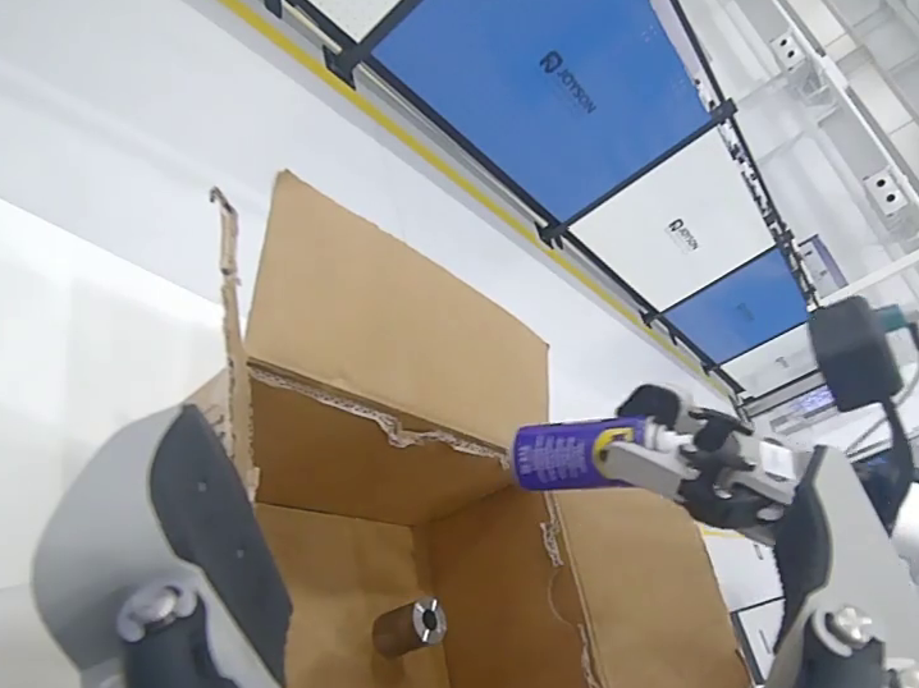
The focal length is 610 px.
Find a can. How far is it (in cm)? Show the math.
Pixel: (563, 455)
Endpoints: (582, 423), (585, 489)
Size in pixels = sqrt((585 - 582)^2 + (489 - 423)^2) = 66 px
Real size ≈ 4.3 cm
Depth = focal length * real size / size in pixels = 610 * 4.3 / 66 = 39.7 cm
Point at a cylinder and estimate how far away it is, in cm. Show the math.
Pixel: (412, 629)
Endpoints: (372, 643), (445, 614)
Size in pixels = sqrt((445 - 372)^2 + (643 - 614)^2) = 79 px
Real size ≈ 6.5 cm
Depth = focal length * real size / size in pixels = 610 * 6.5 / 79 = 50.2 cm
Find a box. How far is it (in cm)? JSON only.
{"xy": [347, 516], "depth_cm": 54.2}
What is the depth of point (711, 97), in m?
2.700
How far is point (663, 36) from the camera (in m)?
2.409
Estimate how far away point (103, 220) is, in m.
1.248
